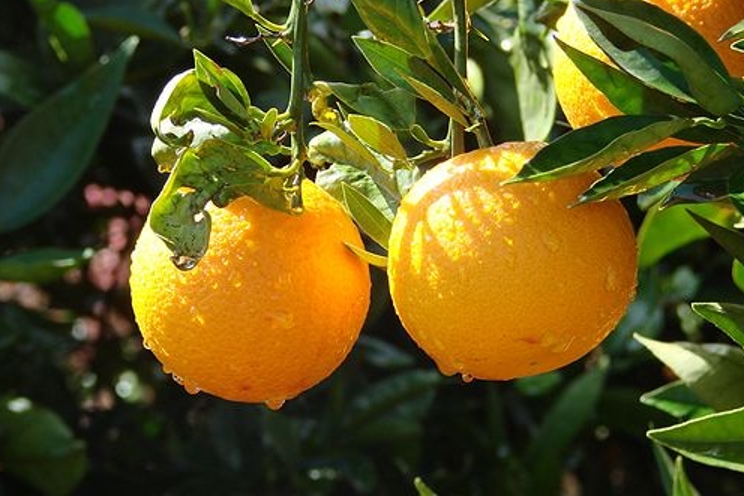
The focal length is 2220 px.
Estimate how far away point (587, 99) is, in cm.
65.3
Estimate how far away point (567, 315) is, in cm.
61.9
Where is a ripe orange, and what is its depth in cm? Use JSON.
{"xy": [507, 265], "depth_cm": 61.4}
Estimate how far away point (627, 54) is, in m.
0.624
